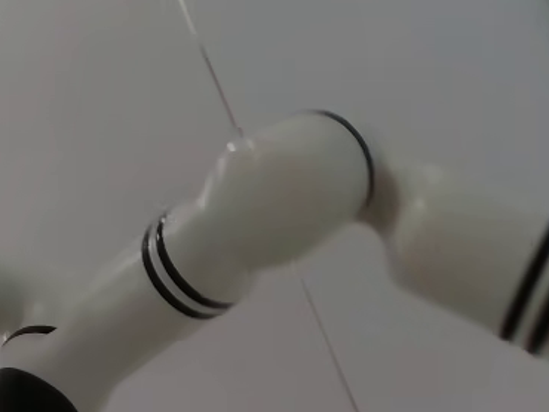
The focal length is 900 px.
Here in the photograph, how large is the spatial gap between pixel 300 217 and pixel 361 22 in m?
0.60

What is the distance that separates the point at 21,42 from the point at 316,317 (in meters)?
0.43

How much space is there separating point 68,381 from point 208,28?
578mm

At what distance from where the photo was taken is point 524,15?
40.80 inches

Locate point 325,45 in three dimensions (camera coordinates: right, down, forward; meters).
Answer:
(0.057, -0.179, 1.002)

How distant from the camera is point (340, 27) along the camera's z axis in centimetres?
101.0

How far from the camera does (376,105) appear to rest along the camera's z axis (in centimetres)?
99.4

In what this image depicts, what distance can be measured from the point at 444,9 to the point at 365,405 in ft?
1.48

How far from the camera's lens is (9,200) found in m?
0.92

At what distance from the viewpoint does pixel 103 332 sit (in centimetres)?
49.2

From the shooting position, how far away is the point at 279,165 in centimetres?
45.3

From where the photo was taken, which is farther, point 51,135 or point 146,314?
point 51,135

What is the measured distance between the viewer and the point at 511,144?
1.00 meters

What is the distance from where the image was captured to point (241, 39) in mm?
993

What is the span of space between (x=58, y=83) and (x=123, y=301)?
0.52 metres

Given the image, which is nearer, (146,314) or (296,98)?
(146,314)

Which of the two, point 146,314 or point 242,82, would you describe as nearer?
point 146,314

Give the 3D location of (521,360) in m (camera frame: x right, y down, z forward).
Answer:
(0.257, 0.162, 0.941)

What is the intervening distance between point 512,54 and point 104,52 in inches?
17.88

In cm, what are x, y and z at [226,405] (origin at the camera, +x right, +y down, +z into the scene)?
(-4.8, 20.0, 89.5)

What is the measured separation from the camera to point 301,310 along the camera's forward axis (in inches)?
36.51
